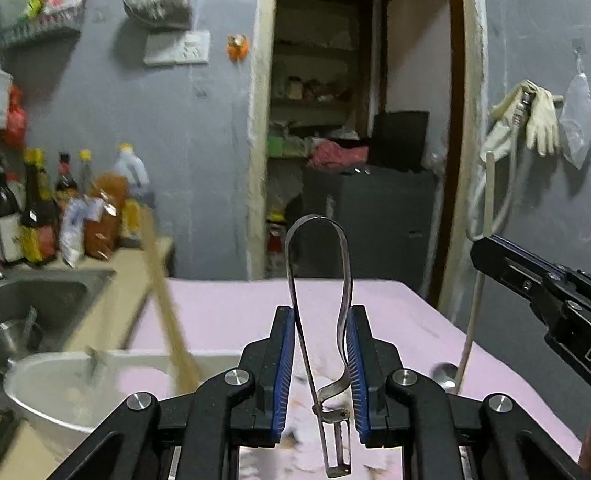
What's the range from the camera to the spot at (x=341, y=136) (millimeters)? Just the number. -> 2057
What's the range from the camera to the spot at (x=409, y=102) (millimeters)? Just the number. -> 1581
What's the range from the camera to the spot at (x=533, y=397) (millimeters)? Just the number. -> 274
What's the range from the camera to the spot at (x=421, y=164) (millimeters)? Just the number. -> 1384
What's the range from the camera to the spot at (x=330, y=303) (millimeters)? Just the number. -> 522
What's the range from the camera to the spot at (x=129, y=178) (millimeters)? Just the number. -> 692
